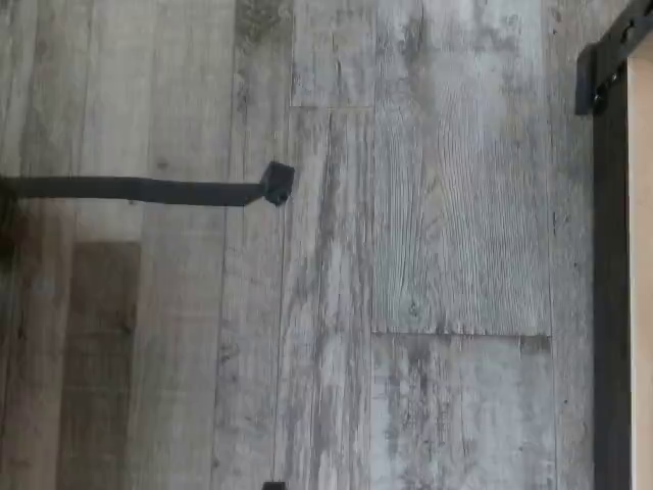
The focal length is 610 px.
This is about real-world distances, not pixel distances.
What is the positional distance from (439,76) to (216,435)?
32.7 centimetres

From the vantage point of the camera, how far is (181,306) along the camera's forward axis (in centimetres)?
48.1

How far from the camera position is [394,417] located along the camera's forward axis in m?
0.46

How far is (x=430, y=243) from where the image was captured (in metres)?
0.47

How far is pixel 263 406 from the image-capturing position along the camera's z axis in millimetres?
464

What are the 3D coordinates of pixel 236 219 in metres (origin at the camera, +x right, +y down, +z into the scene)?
(-0.079, -0.029, 0.488)

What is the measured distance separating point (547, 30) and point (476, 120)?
3.64 inches

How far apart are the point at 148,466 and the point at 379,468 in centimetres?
17.3

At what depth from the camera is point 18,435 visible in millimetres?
476

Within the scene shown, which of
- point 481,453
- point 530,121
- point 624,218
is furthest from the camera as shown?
point 530,121

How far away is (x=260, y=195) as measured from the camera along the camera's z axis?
48.9 centimetres

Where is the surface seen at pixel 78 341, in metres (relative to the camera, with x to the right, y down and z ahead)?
(-0.201, 0.066, 0.483)

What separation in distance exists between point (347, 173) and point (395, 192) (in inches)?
1.61

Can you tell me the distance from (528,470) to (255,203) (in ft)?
0.93

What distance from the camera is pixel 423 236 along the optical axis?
47.3 cm

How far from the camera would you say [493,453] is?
0.45 metres

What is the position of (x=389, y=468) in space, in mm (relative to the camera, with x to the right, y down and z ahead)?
(39, 154, 451)

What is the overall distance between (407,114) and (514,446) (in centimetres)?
26.3

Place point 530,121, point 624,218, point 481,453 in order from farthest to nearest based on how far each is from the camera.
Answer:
point 530,121
point 481,453
point 624,218

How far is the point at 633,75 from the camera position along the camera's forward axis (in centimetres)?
39.8

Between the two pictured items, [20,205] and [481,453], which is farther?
[20,205]

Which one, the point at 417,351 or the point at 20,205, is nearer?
the point at 417,351
